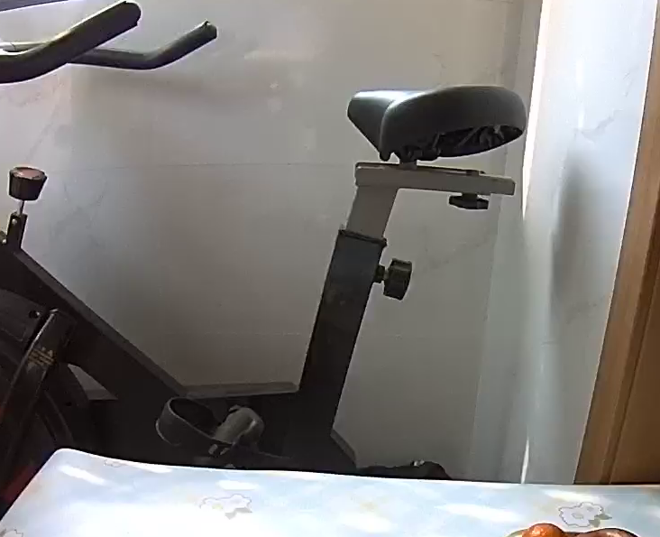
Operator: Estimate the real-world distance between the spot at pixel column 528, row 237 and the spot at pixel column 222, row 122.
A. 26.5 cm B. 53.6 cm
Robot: B.
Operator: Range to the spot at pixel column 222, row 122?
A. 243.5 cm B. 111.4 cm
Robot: B.
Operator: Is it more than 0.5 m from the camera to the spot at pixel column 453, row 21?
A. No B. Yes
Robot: B.
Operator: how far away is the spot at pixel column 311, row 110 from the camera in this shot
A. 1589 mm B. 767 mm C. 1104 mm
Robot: C.
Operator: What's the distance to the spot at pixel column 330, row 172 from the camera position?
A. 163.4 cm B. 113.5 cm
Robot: B.
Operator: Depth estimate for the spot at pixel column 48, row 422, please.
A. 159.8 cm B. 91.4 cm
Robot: B.
